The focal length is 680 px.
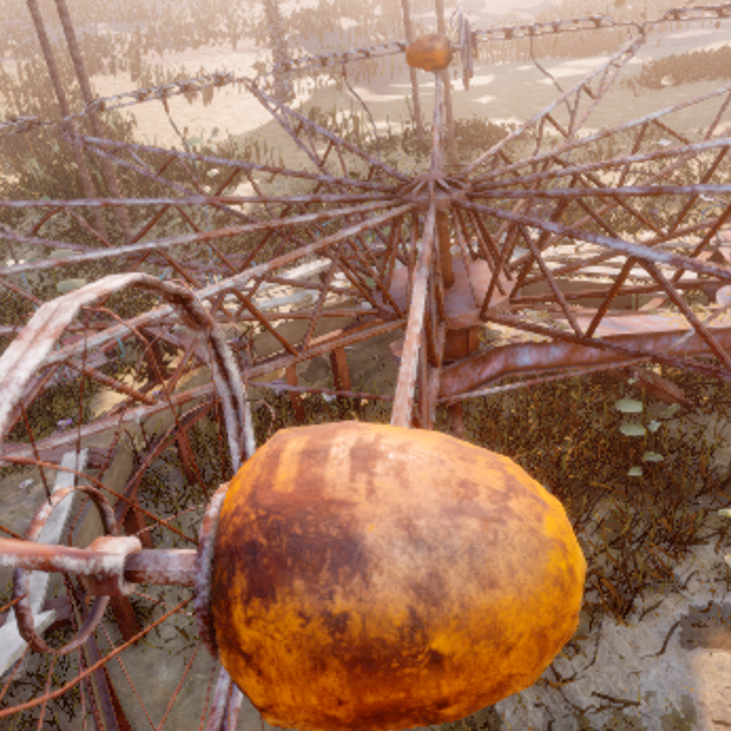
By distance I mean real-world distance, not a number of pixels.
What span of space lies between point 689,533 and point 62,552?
20.1 feet

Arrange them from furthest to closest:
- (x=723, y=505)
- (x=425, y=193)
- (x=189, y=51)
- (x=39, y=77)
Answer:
(x=189, y=51) > (x=39, y=77) > (x=723, y=505) > (x=425, y=193)

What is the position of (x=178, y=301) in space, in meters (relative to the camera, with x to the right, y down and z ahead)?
(-0.38, -0.14, 1.37)

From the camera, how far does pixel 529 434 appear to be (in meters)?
7.75

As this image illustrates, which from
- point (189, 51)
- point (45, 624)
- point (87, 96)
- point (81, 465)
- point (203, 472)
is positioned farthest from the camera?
point (189, 51)

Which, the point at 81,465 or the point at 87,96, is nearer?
the point at 81,465

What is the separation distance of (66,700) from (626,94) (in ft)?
67.2

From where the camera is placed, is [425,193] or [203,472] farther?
[203,472]

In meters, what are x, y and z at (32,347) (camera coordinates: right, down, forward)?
(-0.45, -0.03, 0.90)

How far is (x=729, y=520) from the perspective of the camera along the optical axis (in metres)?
5.83

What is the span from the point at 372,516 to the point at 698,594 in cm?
568

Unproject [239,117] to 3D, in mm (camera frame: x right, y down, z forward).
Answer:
(-4723, -9362, 24101)

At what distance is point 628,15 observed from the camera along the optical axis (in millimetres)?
31392

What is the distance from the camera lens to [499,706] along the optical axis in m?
5.21

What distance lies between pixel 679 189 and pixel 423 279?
1.80 metres

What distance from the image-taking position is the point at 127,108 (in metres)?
25.4

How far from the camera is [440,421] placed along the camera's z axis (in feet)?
25.7

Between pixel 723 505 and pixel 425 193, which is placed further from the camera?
pixel 723 505

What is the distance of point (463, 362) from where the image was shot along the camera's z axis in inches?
207

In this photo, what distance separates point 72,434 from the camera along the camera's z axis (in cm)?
298

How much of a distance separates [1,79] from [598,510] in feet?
103

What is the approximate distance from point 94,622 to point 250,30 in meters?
39.2

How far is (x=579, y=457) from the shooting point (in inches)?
277
